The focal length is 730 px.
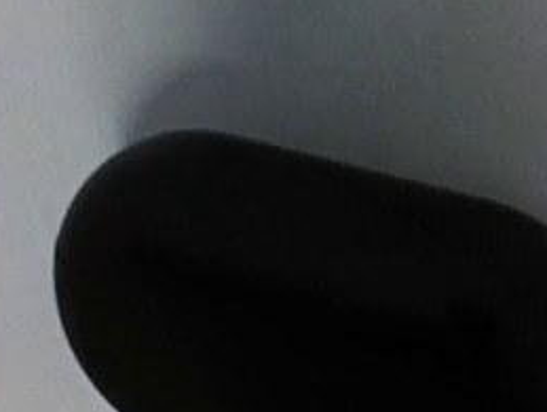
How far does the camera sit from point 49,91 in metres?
0.104

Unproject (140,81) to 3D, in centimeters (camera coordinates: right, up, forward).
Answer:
(-1.8, 1.6, 9.5)

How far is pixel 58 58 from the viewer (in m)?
0.101

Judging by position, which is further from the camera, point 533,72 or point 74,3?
point 74,3

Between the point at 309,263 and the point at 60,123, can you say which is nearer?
the point at 309,263

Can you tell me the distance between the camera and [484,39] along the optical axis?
0.237 feet

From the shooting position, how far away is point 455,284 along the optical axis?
0.221 ft

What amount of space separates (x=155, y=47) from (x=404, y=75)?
1.32 inches

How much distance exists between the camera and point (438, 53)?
7.5cm

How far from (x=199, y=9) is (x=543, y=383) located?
58 millimetres

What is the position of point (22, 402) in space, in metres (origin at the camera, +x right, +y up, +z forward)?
(-0.050, -0.039, 0.135)

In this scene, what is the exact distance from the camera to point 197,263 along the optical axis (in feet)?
0.254

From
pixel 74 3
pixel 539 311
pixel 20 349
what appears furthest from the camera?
pixel 20 349

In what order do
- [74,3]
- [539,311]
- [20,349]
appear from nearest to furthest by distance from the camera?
1. [539,311]
2. [74,3]
3. [20,349]

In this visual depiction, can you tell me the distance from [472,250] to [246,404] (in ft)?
0.097

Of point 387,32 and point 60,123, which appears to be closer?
point 387,32

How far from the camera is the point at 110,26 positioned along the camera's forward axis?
0.094 m

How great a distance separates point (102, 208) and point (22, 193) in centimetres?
3.7

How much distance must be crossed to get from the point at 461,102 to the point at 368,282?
22 millimetres

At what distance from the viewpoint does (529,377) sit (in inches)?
2.56

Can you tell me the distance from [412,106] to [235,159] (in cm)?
2.0

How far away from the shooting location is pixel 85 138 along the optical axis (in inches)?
4.06

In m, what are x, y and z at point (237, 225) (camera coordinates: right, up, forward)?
(-0.004, -0.002, 0.077)
